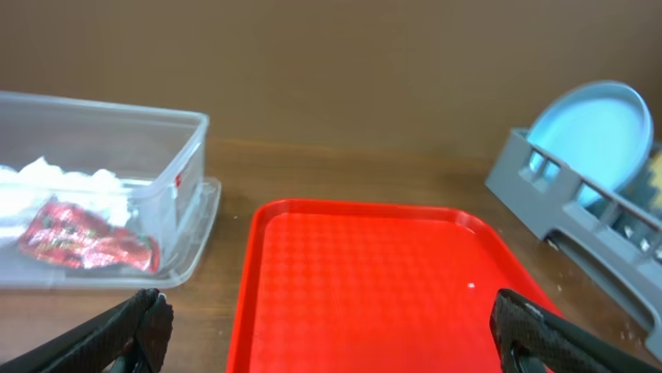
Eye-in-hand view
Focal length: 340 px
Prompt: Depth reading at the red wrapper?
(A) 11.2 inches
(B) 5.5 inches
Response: (A) 11.2 inches

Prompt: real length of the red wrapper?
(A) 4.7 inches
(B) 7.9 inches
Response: (A) 4.7 inches

